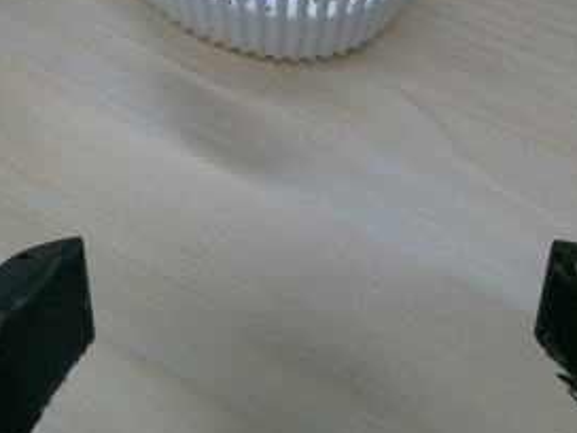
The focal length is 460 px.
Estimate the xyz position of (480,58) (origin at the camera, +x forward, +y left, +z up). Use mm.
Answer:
(223, -91, 75)

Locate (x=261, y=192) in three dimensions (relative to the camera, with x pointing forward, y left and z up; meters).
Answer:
(0.192, 0.011, 0.010)

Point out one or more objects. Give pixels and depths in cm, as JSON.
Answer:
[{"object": "basket", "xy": [281, 11], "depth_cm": 18.0}]

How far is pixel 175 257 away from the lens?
0.180 m

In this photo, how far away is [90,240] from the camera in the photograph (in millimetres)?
179

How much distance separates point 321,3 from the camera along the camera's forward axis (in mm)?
177

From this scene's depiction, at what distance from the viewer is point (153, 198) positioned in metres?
0.187

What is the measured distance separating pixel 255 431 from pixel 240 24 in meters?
0.159

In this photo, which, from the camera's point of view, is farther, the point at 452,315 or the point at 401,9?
the point at 401,9

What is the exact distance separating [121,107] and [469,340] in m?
0.173

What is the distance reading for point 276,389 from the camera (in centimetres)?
16.6

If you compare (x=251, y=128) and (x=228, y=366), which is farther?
(x=251, y=128)

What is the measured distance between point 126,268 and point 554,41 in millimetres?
226

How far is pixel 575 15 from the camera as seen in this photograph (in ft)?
0.775

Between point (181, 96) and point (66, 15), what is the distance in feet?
0.235

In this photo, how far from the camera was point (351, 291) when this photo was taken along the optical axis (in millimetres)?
180

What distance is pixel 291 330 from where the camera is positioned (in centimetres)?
17.4

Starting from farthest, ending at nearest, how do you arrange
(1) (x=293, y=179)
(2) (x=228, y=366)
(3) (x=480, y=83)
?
(3) (x=480, y=83)
(1) (x=293, y=179)
(2) (x=228, y=366)
